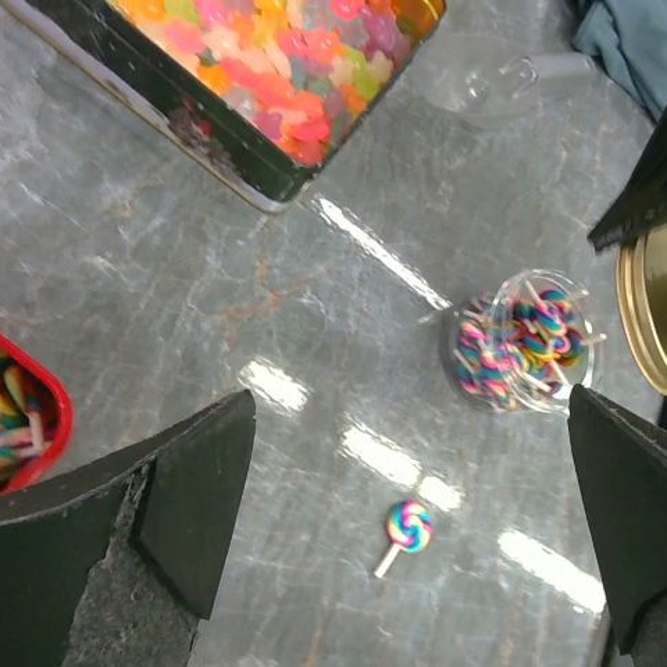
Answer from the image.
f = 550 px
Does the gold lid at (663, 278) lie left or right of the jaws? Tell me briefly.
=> To reach the gold lid at (663, 278), the hand has to go right.
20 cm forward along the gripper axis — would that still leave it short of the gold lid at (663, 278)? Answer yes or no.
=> No.
